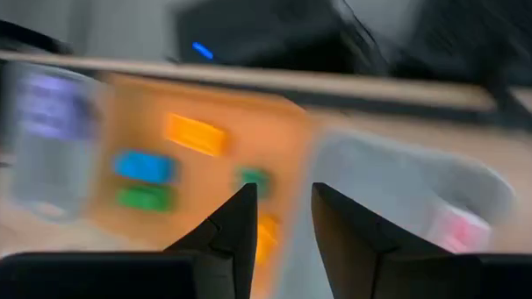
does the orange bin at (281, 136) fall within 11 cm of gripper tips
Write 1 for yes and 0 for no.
0

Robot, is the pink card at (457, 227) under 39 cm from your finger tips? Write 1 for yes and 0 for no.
1

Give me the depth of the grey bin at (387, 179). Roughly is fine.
approx. 28 cm

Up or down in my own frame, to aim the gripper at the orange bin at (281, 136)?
down

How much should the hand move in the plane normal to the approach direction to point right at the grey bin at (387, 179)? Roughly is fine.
right by 12 cm / down by 7 cm

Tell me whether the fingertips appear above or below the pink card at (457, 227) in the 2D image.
above

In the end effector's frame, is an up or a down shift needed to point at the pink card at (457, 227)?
down

